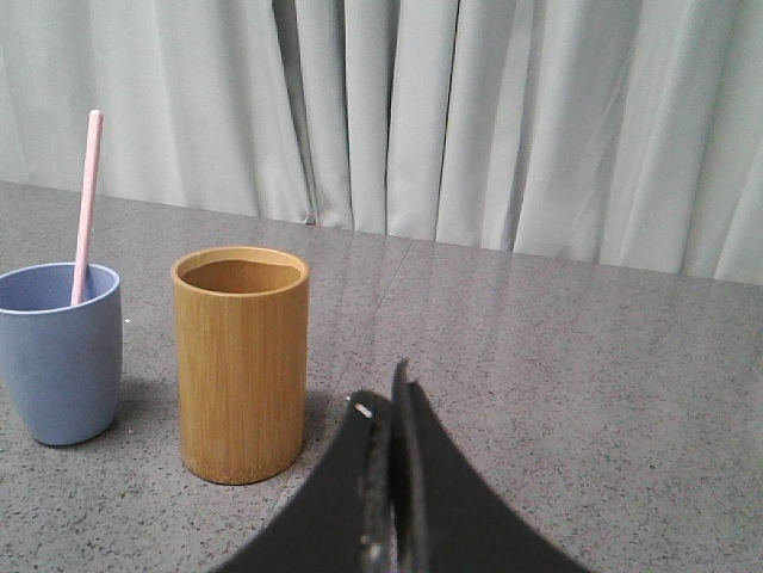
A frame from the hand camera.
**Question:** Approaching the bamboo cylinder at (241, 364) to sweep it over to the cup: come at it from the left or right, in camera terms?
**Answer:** Right

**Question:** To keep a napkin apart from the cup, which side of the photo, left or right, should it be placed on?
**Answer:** Right

